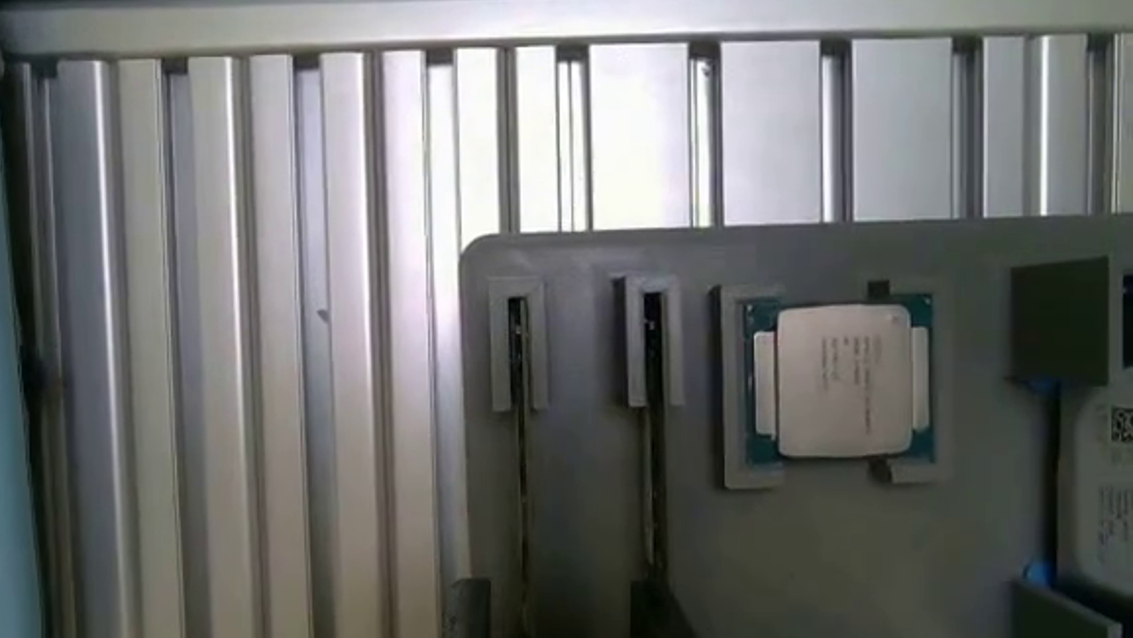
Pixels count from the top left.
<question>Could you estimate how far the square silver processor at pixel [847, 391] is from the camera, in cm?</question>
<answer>21 centimetres</answer>
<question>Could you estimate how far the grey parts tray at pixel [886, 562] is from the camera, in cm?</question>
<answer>23 centimetres</answer>
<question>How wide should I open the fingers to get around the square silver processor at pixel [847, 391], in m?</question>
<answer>0.04 metres</answer>
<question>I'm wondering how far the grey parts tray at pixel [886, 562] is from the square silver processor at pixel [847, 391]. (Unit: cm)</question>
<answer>6 centimetres</answer>
